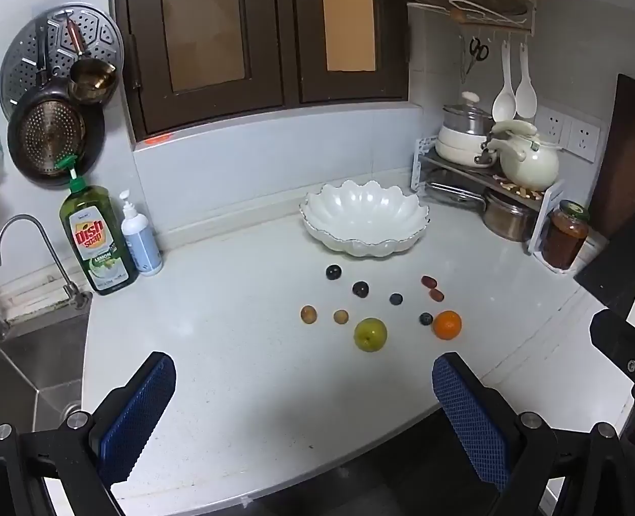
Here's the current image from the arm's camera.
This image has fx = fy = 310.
Which has more distance from the camera: the smooth white countertop seen at <231, 352> or the scalloped white bowl seen at <364, 224>?
Answer:
the scalloped white bowl
Which has more distance from the camera: point <199, 226> or point <535, 353>?
Answer:
point <199, 226>
Which has more distance from the camera: point <522, 381> or point <59, 226>?
Answer:
point <59, 226>
Which has more distance from the camera: point <379, 221> or point <348, 327>?
Answer:
point <379, 221>
How far off is point <404, 325> from whoever took this picture?
Answer:
approx. 0.483 m
